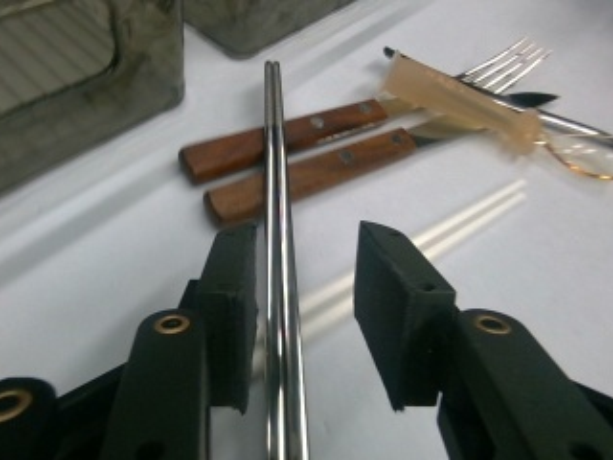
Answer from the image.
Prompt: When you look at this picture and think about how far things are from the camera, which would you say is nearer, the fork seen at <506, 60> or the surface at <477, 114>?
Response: The surface at <477, 114>

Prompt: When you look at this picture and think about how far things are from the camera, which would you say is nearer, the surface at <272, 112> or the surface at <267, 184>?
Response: The surface at <267, 184>

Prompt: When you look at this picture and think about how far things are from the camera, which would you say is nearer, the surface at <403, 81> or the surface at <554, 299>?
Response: The surface at <554, 299>

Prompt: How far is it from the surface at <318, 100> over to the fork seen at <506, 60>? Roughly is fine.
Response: 5 inches

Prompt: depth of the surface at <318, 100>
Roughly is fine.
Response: 8 inches

